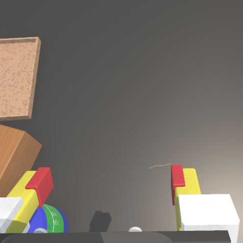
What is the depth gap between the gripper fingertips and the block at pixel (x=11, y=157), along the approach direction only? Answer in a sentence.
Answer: The gripper's remaining advance to be level with the block at pixel (x=11, y=157) is 0.118 m.
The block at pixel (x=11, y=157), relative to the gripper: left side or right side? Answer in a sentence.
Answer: Relative to my fingers, the block at pixel (x=11, y=157) is on my left.
